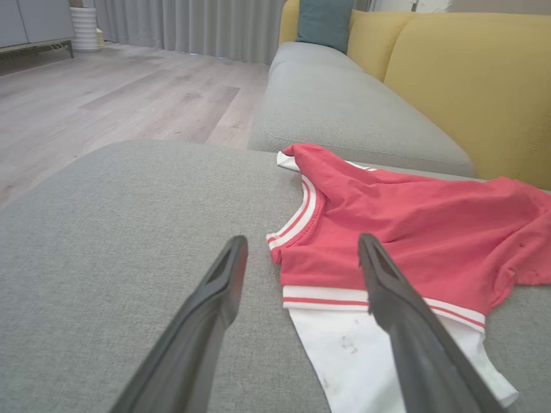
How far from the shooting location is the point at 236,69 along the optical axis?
3002mm

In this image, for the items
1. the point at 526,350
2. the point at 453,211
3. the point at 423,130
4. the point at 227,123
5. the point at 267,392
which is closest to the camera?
the point at 267,392

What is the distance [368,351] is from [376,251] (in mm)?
128

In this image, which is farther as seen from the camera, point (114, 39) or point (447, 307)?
point (114, 39)

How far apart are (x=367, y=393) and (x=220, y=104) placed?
1.946m

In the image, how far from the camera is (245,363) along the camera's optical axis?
0.180 metres

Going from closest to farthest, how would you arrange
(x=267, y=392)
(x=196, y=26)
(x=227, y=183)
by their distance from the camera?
(x=267, y=392) < (x=227, y=183) < (x=196, y=26)

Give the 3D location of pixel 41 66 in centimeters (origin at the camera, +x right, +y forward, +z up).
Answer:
(-174.3, 220.0, 104.4)

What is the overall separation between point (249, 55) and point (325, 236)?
3686mm

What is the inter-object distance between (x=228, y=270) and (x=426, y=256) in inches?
8.55

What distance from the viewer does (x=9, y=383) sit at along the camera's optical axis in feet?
0.540

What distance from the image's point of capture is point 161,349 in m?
0.063

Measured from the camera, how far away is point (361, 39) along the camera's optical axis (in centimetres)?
203.6

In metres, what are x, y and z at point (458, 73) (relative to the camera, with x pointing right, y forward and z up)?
(0.569, 0.828, 0.419)

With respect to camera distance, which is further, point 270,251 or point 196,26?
point 196,26

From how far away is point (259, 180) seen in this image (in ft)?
1.197

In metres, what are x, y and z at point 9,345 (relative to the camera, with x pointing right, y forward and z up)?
(-0.172, 0.182, -0.090)

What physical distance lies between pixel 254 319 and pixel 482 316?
0.576 ft

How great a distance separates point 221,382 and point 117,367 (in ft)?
0.215

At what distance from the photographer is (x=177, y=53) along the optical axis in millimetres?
3370

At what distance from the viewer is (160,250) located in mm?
252

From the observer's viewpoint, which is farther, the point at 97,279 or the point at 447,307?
the point at 97,279

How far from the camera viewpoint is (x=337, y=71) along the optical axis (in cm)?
126.3
